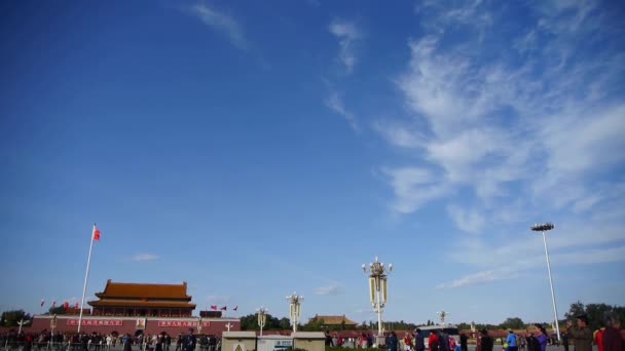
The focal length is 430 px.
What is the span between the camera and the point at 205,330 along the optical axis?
49.7m

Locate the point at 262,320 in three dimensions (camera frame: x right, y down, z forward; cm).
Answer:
(-511, 1492, 4372)

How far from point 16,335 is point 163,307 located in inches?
978

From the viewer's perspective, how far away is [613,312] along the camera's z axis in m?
6.60

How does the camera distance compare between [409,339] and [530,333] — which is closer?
[530,333]

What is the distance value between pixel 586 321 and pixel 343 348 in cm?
1050

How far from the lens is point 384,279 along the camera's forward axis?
93.5 feet

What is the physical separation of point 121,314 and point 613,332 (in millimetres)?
52780

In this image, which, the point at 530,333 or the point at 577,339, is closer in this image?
the point at 577,339

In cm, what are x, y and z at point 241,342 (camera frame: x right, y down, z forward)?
(-251, 587, 1499)

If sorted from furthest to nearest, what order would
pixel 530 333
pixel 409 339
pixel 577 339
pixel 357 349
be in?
pixel 409 339 → pixel 357 349 → pixel 530 333 → pixel 577 339

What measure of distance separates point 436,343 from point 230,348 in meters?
6.99

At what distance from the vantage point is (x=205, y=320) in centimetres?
4981

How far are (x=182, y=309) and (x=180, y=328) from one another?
3.69 m

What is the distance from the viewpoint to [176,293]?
180 feet

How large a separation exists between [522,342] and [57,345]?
30704 millimetres

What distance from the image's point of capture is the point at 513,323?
76.8 meters

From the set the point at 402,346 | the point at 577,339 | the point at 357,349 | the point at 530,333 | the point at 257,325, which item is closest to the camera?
the point at 577,339

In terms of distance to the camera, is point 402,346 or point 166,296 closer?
point 402,346

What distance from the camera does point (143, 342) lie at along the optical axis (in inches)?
1259

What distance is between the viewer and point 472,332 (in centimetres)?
4478

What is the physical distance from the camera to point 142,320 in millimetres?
47688

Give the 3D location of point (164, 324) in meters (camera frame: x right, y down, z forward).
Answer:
(-16.87, 17.10, 48.75)
